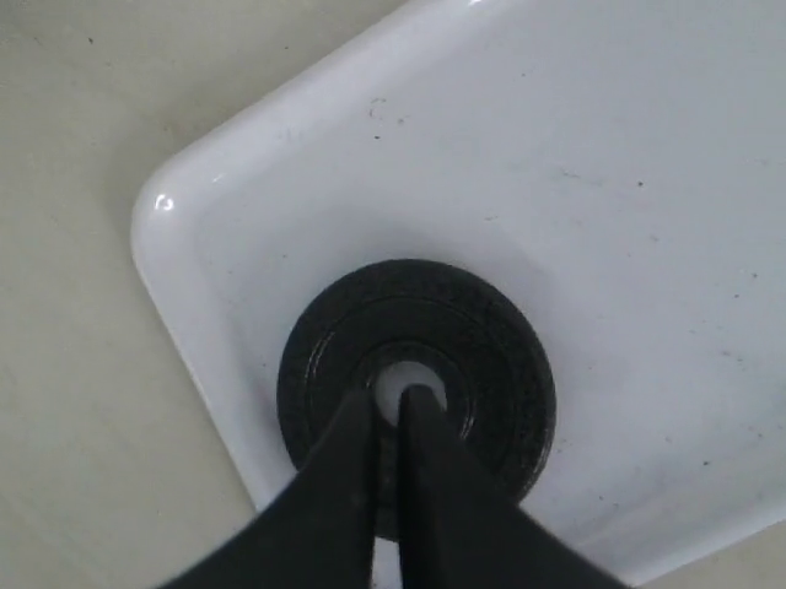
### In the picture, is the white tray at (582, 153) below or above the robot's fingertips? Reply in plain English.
In the picture, the white tray at (582, 153) is above the robot's fingertips.

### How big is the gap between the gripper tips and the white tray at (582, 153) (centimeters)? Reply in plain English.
Measured from the fingertips, the white tray is 12.8 centimeters away.

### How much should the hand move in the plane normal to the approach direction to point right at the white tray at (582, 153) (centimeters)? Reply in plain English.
To line the gripper up with the white tray at (582, 153) in its own frame, it should move 6.6 centimeters to the right and 3.7 centimeters up.

